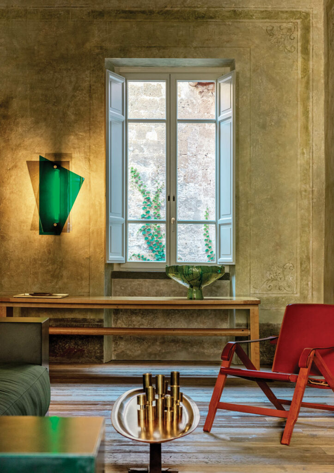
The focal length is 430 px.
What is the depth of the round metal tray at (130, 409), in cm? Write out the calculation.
Opposite edges: (111, 411), (198, 423)
Real size ≈ 39.0 cm
Apparent size = sqrt((198 - 111)^2 + (423 - 411)^2) = 88 px
Depth = focal length * real size / apparent size = 430 * 39.0 / 88 = 190.6 cm
